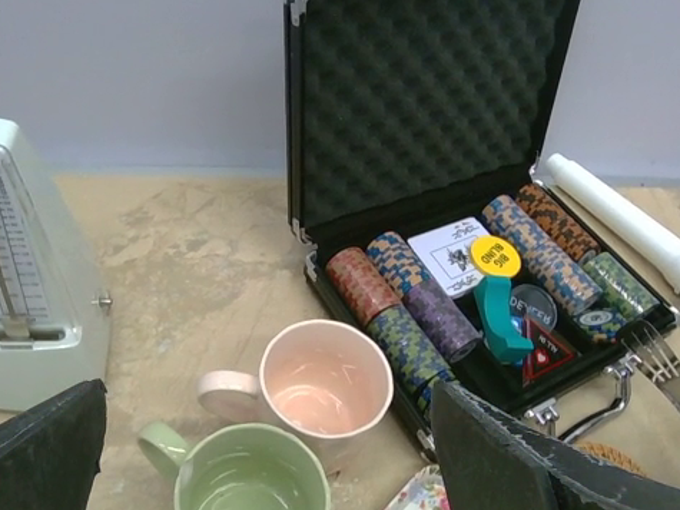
If the image were mistakenly rotated 180 degrees, which side of centre would the white metronome land on, right or left?
A) right
B) left
-> A
Nudge the green cup at (251, 490) a little leftward in the picture: are the white metronome and the green cup at (251, 490) then closer together or further apart?
A) closer together
B) further apart
-> A
